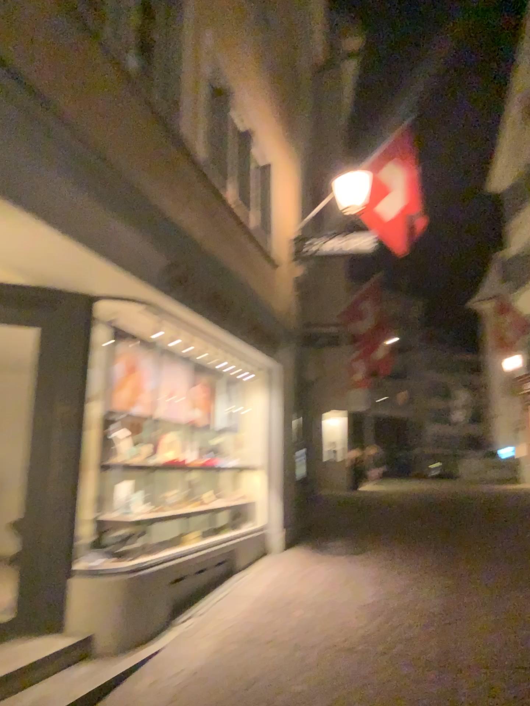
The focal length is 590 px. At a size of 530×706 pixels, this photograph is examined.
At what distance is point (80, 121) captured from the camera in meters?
3.67

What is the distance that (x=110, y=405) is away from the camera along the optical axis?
4.80 m

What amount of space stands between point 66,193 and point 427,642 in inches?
153

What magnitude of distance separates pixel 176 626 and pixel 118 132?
12.2ft

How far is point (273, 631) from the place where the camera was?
14.4 feet

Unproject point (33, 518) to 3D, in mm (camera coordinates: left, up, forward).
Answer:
(1551, -1165, 3959)

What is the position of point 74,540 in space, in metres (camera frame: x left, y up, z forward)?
(1.30, -1.34, 4.05)

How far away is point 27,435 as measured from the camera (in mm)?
4059

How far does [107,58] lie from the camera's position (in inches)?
167

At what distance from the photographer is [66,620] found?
387cm

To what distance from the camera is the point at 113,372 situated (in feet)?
16.0

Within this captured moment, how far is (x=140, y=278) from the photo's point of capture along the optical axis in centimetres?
434

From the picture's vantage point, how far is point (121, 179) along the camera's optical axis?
416 cm

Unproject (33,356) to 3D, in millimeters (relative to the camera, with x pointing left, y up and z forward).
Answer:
(1630, -73, 4160)

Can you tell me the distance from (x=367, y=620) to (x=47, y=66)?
4.46 m

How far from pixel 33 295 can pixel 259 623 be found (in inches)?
118
